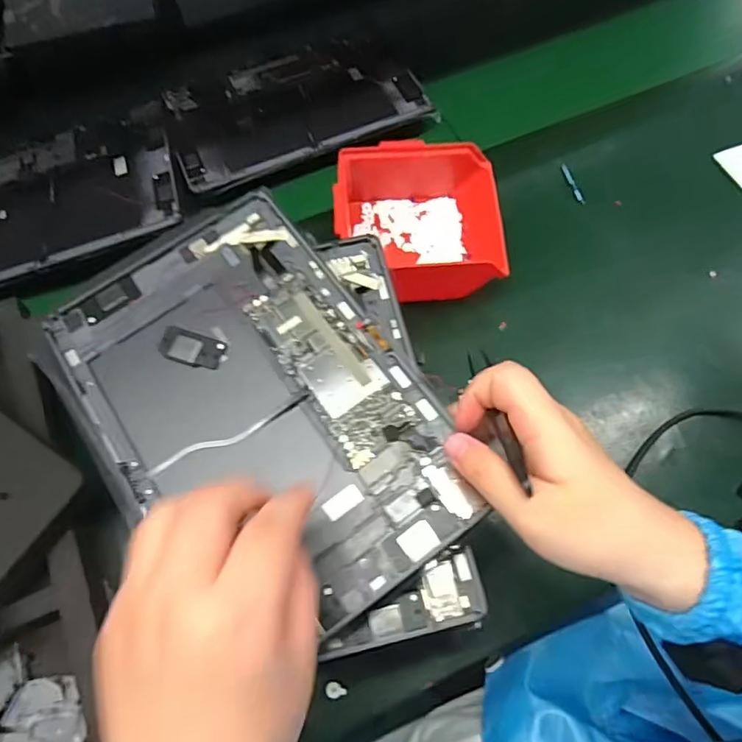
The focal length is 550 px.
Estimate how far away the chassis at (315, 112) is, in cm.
56.4
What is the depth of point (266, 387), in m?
0.313
